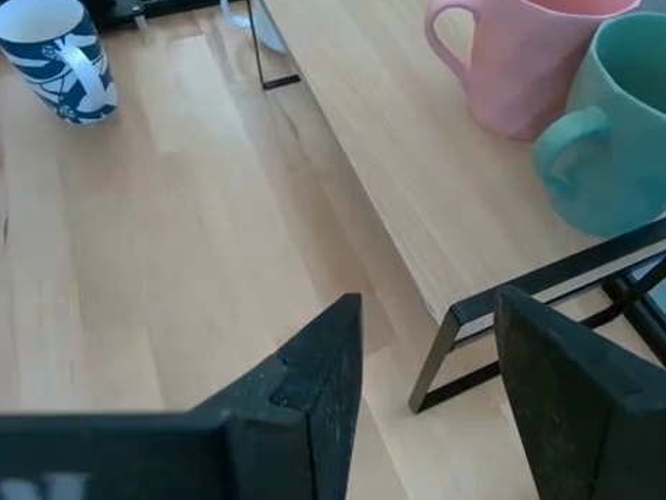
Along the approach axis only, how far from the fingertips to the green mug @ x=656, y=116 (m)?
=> about 0.113 m
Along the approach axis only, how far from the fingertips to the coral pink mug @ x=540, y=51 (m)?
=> about 0.179 m
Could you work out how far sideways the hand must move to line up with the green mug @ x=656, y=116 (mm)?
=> right 109 mm
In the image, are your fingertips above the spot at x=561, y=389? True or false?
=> true
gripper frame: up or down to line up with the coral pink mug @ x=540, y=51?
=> up
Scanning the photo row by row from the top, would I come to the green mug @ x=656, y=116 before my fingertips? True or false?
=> true
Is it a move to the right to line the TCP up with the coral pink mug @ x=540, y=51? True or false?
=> true
